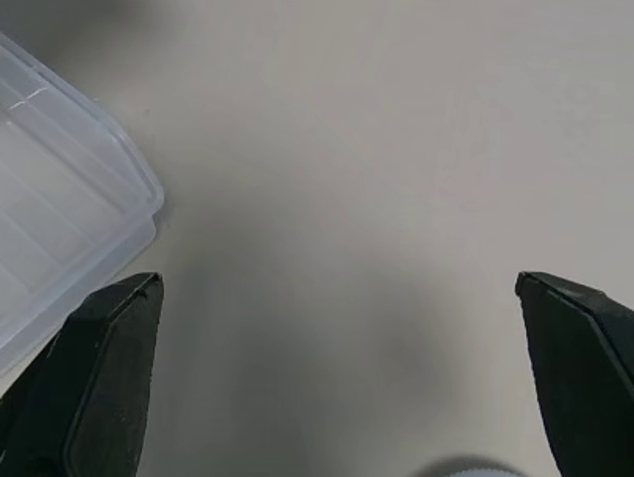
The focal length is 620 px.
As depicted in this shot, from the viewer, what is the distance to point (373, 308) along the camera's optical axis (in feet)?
0.638

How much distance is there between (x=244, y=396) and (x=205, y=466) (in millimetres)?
23

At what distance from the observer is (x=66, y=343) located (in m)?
0.093

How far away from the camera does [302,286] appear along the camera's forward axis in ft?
0.654

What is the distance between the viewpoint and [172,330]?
0.632 feet

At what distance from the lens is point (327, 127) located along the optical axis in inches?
9.25

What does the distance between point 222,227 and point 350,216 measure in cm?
4.4

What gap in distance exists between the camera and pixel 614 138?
22.8 centimetres

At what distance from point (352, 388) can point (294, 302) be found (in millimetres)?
34

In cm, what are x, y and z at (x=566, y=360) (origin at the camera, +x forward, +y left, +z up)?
(10.3, -4.1, -2.0)

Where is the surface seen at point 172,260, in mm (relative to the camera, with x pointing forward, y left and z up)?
(205, 49, -7)

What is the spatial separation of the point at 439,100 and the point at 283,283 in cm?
9.8

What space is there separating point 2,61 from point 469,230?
0.183 m

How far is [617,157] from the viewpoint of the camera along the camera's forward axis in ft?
0.735

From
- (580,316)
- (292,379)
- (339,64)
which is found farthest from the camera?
(339,64)

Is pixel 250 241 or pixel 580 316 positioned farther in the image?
pixel 250 241

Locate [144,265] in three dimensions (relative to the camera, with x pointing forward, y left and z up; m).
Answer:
(0.205, 0.059, -0.009)

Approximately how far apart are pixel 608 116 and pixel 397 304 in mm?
114

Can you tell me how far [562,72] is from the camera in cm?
24.7

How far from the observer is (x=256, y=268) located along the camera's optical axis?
0.203 metres

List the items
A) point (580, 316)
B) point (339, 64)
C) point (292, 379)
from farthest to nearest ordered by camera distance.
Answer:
point (339, 64)
point (292, 379)
point (580, 316)

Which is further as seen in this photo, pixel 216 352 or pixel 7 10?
pixel 7 10

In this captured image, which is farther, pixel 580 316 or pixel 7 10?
pixel 7 10
